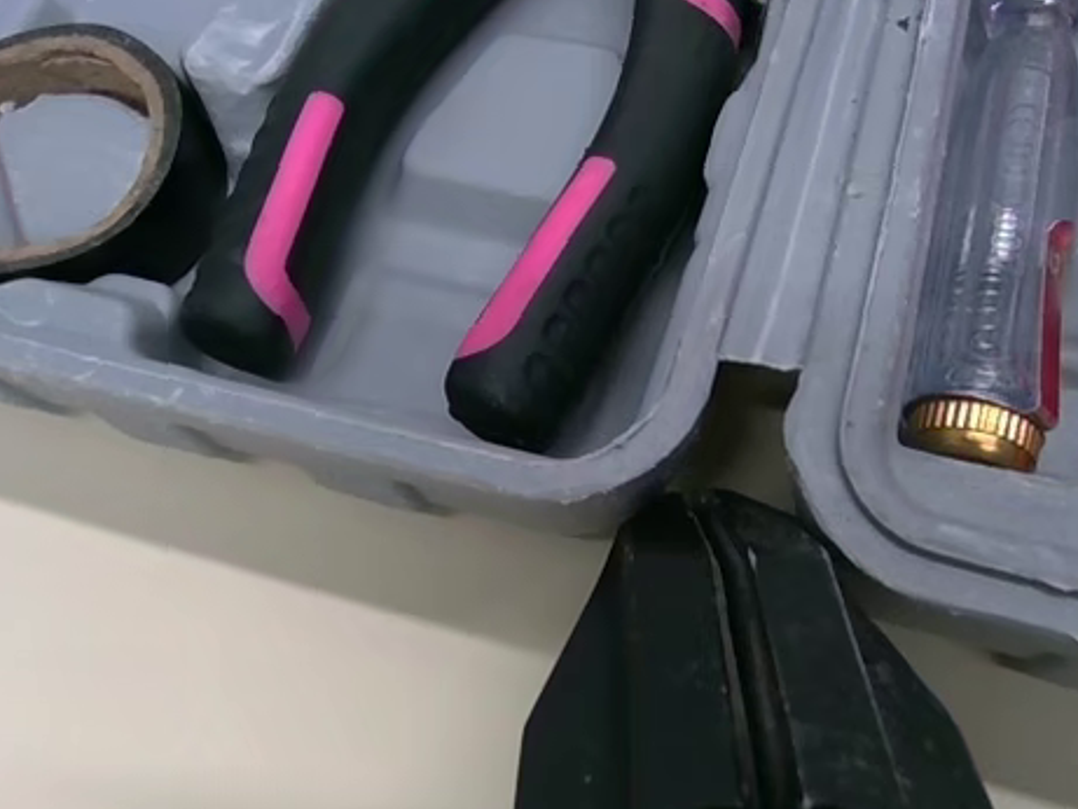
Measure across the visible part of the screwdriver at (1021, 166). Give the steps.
Real span ≈ 1.4 cm
Edge pixels: (951, 155), (1076, 175)
Apparent span = √((1076 − 951)² + (175 − 155)²) = 127 px
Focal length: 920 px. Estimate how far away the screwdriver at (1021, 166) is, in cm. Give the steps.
Distance = focal length × real span / apparent span = 920 × 1.4 / 127 = 10.1 cm
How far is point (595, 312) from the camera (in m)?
0.092
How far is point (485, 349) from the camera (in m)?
0.088
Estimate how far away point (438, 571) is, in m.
0.100
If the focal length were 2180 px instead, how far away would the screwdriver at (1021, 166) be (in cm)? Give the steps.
Distance = focal length × real span / apparent span = 2180 × 1.4 / 127 = 24.0 cm
